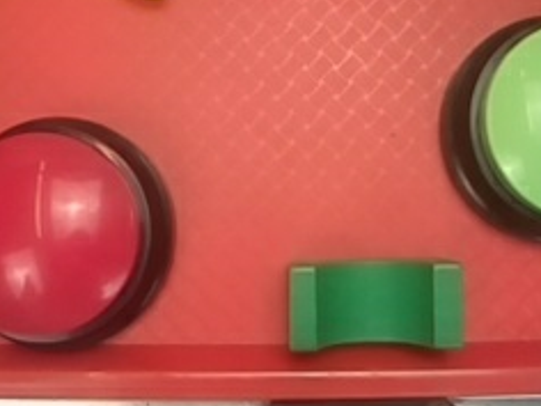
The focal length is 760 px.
(1) A sideways reach starts at the small green block at (374, 308) and ends at the red button at (42, 230). Which image direction is that, left or right?
Solution: left
(2) To switch this shot from landscape to portrait, suppose you rotate it a quarter turn to the left, counterclockwise. Would the small green block at (374, 308) then sit below or above the red button at (42, 230)?
Solution: above
